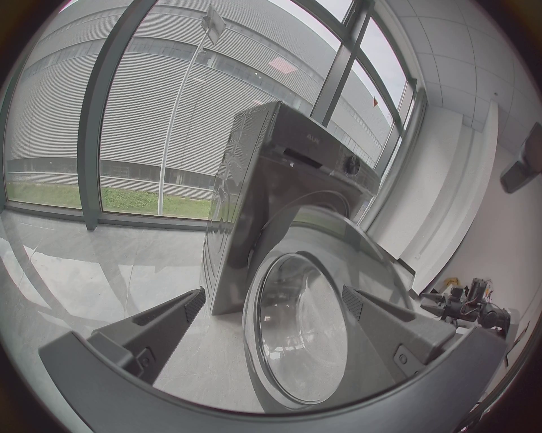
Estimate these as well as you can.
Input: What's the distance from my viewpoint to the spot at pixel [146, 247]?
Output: About 73.1cm.
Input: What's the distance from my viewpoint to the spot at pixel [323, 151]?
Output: About 33.6cm.
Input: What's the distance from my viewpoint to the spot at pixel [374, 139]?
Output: About 154.7cm.
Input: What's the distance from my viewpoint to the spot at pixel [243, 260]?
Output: About 43.2cm.
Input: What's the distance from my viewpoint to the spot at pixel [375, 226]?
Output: About 221.1cm.
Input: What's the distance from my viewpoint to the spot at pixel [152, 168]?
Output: About 76.0cm.
